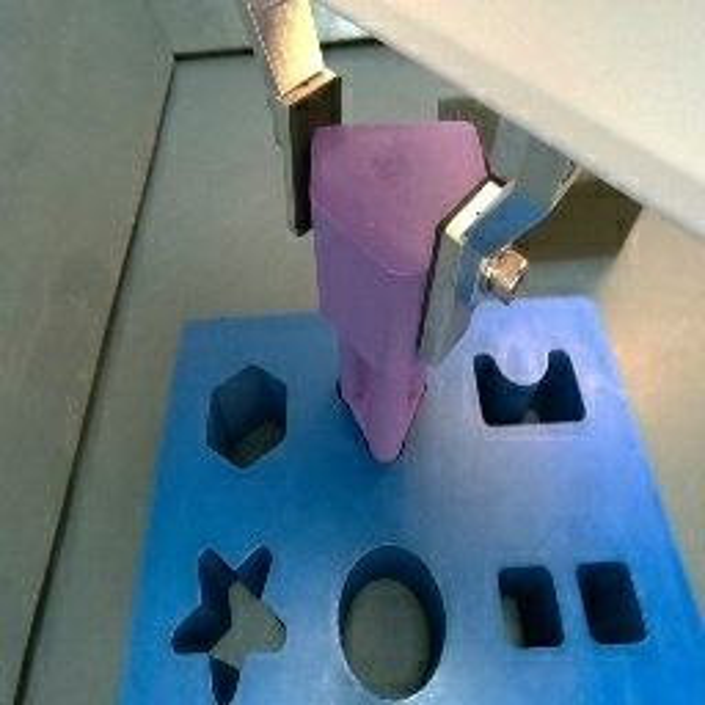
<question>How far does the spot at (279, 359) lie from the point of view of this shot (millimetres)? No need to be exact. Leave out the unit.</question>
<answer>221</answer>
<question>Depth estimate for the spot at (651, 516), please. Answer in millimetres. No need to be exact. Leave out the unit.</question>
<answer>183</answer>
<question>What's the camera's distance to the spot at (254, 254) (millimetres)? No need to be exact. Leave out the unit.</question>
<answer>318</answer>
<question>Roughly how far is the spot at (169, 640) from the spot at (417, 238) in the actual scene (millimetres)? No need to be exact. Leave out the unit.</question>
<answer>148</answer>
